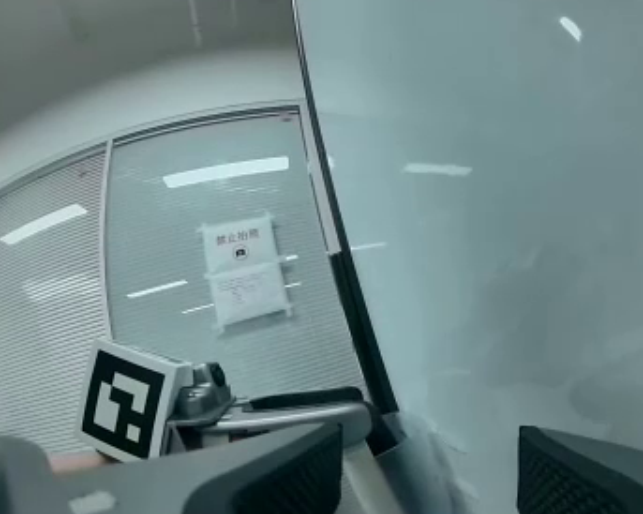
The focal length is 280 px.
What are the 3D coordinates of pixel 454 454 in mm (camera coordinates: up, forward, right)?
(-141, 156, 85)

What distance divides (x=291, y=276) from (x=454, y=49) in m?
1.238

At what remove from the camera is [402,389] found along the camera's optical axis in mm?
225

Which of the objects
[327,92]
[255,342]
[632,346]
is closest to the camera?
[632,346]

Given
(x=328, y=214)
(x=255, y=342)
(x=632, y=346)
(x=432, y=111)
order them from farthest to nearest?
(x=328, y=214)
(x=255, y=342)
(x=432, y=111)
(x=632, y=346)

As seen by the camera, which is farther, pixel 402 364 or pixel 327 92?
pixel 327 92

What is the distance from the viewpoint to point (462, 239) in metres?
0.123

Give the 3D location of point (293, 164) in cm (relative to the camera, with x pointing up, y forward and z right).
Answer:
(47.1, 150.5, -15.5)

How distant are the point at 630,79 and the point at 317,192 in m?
1.443

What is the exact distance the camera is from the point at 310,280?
1320 millimetres

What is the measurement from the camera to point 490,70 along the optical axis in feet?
0.296

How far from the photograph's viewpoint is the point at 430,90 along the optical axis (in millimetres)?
129

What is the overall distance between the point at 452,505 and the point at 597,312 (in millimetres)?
208

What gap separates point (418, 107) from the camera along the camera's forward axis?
5.57 inches

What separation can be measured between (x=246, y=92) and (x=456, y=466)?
1889mm

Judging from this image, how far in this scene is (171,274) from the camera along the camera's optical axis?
4.253ft

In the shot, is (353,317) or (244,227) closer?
(353,317)

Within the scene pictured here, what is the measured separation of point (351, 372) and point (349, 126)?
3.754ft

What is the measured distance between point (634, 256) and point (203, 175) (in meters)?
1.608

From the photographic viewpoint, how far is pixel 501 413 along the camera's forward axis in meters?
0.108

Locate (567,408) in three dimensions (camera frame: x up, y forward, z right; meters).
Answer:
(-0.058, 0.070, 0.089)

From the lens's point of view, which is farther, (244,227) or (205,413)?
(244,227)

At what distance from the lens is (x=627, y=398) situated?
4.7 centimetres
